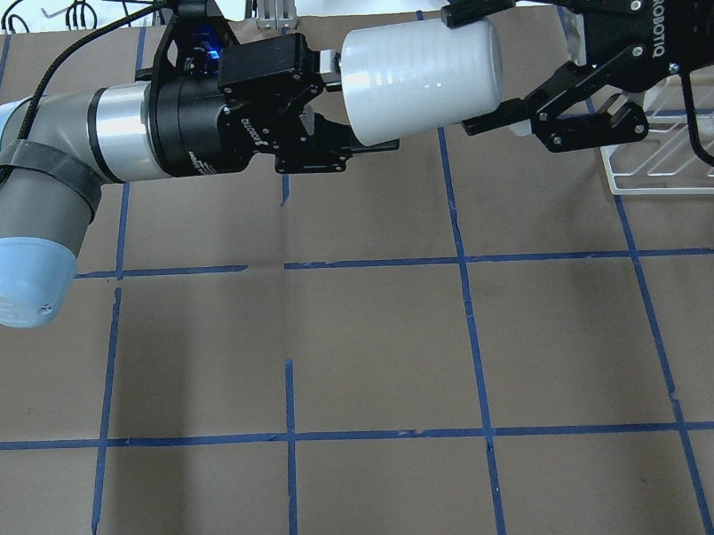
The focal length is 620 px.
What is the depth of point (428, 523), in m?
0.737
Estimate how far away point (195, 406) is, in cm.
80.6
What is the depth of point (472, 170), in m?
0.936
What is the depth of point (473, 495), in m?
0.744
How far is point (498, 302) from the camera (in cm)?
84.4
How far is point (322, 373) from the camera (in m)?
0.819
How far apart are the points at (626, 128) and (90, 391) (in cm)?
68.7
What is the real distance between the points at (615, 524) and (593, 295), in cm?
29.2
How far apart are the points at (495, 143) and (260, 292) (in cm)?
43.2
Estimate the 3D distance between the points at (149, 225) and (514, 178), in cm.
54.6
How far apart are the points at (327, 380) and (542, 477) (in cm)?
28.2
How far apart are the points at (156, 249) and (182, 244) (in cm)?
3.9
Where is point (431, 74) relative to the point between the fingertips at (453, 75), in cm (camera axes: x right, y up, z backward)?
-1.9, -0.6, 2.0
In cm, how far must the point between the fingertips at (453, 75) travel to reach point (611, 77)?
8.7
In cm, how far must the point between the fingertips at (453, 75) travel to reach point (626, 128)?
10.9
